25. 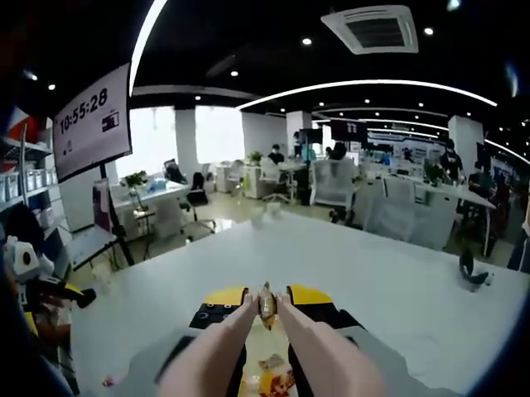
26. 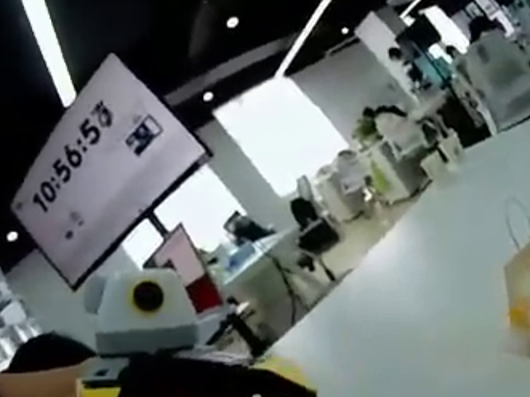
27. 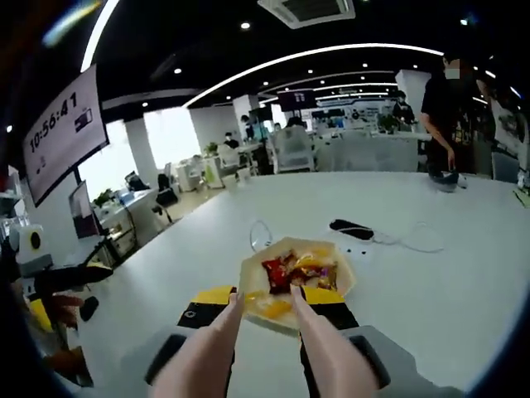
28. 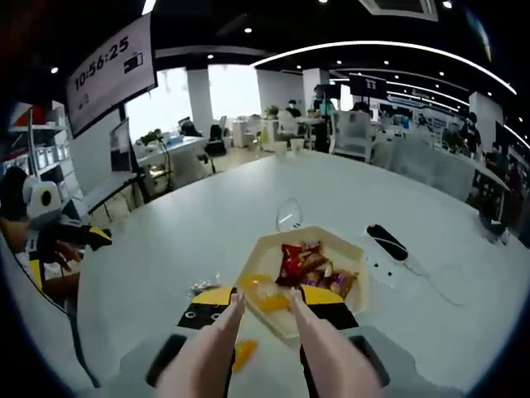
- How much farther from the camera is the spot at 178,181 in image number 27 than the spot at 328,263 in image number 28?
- 13.8 ft.
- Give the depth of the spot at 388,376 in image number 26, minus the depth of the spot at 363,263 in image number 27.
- 0.2 ft.
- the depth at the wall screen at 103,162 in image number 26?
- 2.5 ft.
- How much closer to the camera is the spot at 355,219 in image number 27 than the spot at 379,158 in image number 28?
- 4.5 ft.
